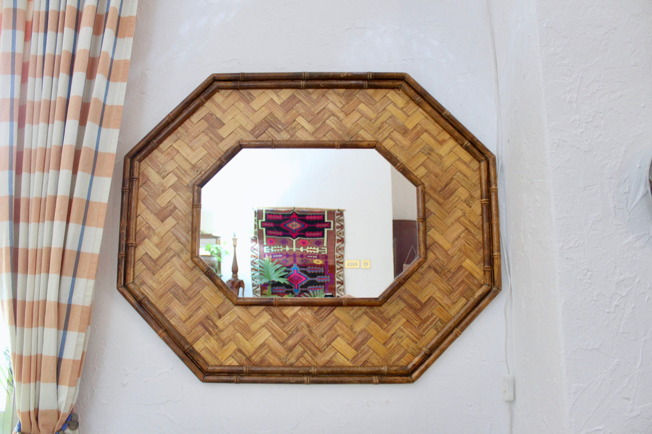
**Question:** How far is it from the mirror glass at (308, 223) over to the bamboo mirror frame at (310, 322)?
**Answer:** 27.6 cm

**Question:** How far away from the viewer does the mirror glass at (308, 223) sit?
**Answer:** 146.5 cm

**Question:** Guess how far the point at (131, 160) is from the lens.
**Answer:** 151.5 cm

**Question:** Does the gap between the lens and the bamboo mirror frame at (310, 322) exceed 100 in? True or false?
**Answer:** false

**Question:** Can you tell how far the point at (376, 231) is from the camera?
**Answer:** 145.9 cm

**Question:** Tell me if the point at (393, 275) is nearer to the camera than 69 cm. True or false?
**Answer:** false

